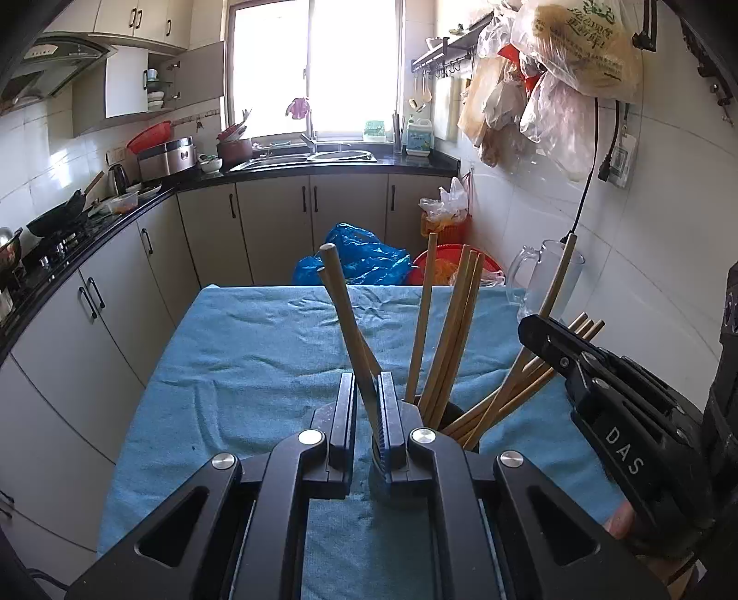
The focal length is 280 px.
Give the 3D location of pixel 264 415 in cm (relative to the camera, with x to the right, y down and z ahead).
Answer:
(-12.1, 12.8, 30.5)

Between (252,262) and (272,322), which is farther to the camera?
(252,262)

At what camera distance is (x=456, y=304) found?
182 millimetres

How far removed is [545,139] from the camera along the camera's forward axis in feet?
1.481

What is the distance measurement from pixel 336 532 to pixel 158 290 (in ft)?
4.356

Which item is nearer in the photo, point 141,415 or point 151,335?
point 141,415

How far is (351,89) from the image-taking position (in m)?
1.430

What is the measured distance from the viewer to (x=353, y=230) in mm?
874

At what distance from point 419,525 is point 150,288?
133.9 cm

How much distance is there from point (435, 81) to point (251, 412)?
1.799 meters

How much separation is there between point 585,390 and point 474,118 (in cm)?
103.9

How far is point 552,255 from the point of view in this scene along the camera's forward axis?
1.206 feet

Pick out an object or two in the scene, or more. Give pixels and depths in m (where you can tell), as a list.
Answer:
- blue bag [364,258]
- cup [455,415]: 0.212 m
- red basin [442,263]
- blue towel [258,350]: 0.388 m

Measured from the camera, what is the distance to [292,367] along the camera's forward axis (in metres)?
0.368

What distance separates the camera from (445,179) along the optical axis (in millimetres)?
1248

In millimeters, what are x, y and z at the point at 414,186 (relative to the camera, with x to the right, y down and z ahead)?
(230, -584, 1265)

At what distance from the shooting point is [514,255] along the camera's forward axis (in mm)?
837

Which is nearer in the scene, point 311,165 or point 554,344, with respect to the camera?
point 554,344
